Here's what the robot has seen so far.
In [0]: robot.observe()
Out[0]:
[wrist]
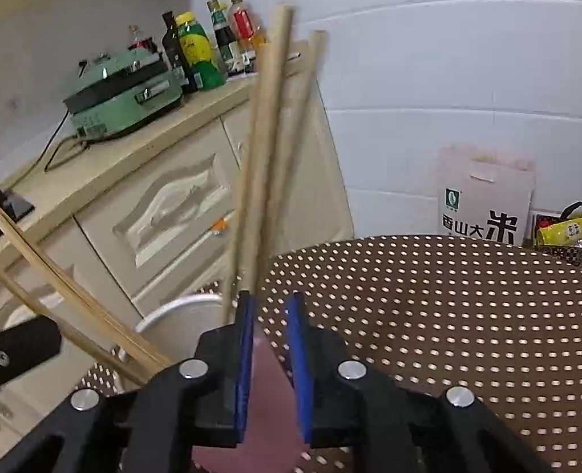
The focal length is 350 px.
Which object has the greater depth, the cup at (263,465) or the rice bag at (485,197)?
the rice bag
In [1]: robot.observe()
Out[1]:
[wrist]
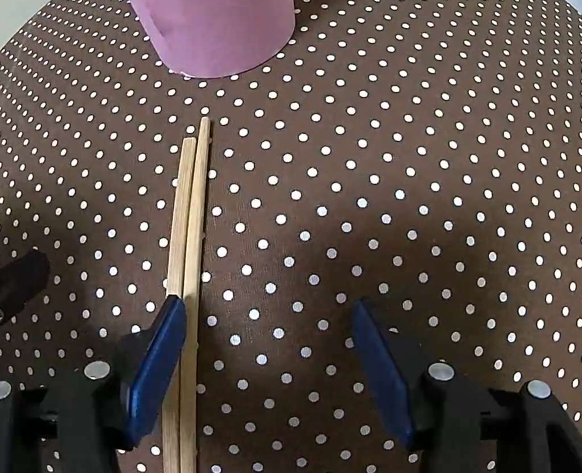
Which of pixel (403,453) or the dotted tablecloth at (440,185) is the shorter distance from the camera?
pixel (403,453)
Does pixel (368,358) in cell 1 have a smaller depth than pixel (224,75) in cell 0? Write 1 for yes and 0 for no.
1
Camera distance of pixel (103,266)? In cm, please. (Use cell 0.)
59.6 cm
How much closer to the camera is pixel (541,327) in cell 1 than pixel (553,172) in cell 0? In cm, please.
61.0 cm
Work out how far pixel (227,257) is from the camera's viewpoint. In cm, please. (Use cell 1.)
13.2 cm
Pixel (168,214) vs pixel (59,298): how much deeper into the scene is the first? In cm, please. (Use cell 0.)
16.4 cm
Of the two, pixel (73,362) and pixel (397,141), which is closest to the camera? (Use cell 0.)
pixel (73,362)
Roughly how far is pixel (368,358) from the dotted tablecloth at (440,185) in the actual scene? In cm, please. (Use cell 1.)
7.6 cm
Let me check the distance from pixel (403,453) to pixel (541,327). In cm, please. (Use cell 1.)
7.5 cm
